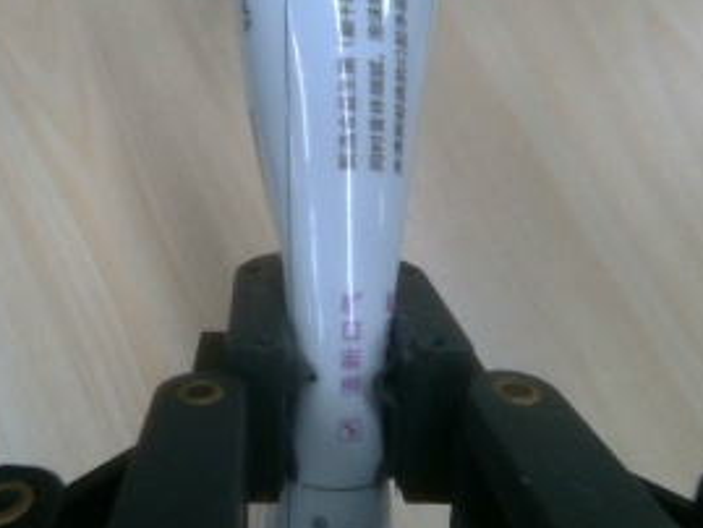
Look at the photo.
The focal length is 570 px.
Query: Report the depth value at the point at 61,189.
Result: Looks like 16.1 cm.
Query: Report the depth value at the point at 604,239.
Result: Looks like 18.9 cm.
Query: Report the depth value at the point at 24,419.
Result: Looks like 14.6 cm.
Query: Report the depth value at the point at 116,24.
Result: Looks like 17.5 cm.
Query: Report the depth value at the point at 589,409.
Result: Looks like 17.6 cm.
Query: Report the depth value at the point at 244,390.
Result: Looks like 6.9 cm.
